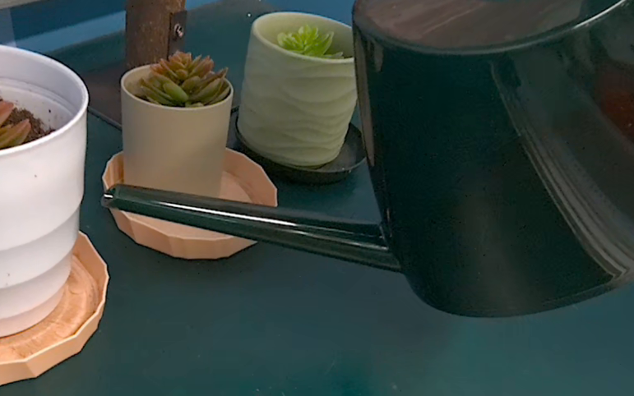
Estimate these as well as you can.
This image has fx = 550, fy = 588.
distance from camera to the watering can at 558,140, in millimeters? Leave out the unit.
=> 222
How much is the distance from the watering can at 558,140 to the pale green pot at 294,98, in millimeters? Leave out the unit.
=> 290
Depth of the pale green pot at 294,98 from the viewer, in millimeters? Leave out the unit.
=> 486
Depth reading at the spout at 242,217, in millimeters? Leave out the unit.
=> 297
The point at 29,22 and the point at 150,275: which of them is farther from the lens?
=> point at 29,22
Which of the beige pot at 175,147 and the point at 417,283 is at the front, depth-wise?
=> point at 417,283
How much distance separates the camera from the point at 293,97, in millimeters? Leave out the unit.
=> 487
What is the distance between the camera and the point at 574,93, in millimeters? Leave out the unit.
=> 215
